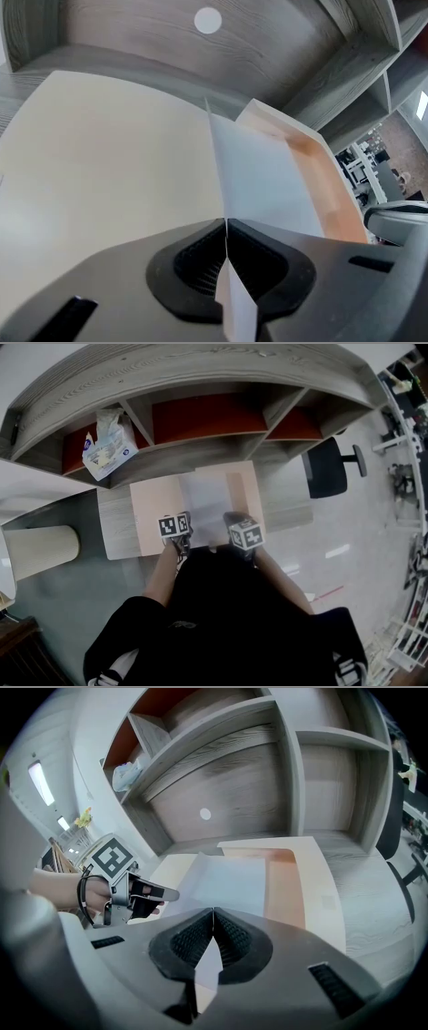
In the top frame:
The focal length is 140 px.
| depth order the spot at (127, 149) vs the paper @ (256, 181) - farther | the paper @ (256, 181) |
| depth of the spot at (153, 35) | 6.8 in |
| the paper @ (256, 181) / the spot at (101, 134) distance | 7.8 in |
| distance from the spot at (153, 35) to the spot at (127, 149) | 9.1 in |
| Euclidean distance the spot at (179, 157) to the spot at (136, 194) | 2.3 in |
